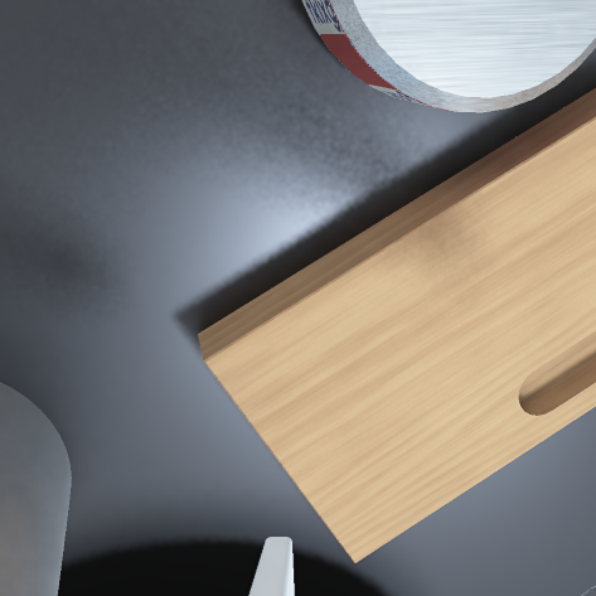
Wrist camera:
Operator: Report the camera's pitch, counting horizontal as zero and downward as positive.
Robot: 66 deg
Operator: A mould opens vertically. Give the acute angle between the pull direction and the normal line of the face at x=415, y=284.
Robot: 0 deg
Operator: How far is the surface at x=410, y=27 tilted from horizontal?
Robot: 0 deg
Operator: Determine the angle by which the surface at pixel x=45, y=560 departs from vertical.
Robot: 0 deg
